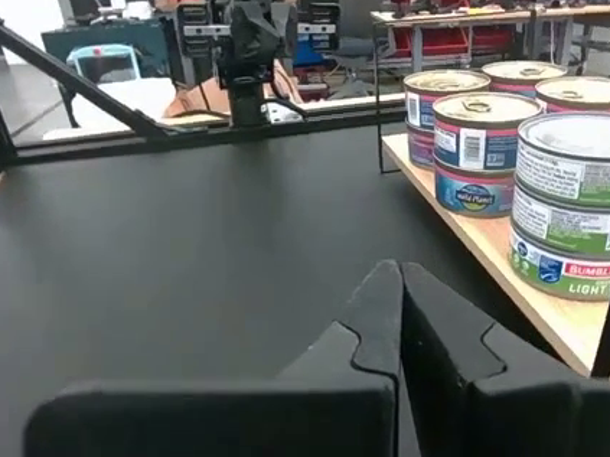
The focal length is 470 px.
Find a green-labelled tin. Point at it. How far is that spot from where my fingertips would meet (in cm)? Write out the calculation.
Where the fingertips would meet: pixel (404, 280), depth ≈ 10.9 cm
Green-labelled tin: pixel (583, 231), depth ≈ 26.7 cm
Forward = object depth − fingertip depth = 26.7 − 10.9 = 15.8 cm
Right of the fingertips ≈ 11.8 cm
Down from the fingertips ≈ -0.1 cm
Total distance = √(forward² + right² + down²) = √(15.8² + 11.8² + (-0.1)²) = 19.7 cm
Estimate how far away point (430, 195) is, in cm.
43.6
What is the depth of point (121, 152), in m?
0.692
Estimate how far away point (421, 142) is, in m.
0.469
